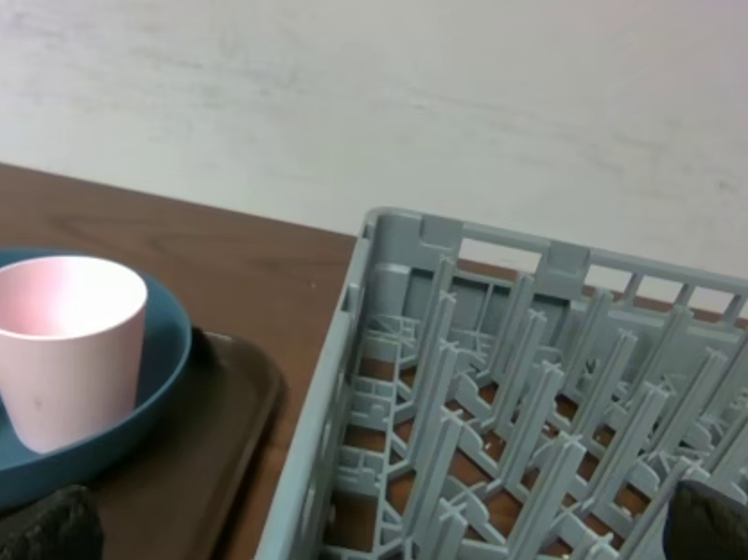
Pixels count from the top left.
- Would the centre of the photo get closer to the pink cup if the pink cup were nudged slightly leftward?
- no
- Suppose two grippers wait at opposite side edges of the image. Which one, right or left, has the longer reach to the pink cup?
- right
- If you swept your gaze across the photo from one side edge to the other, which edge, left or right, should you start from to reach the brown serving tray at column 165, row 492 as early as possible?
- left
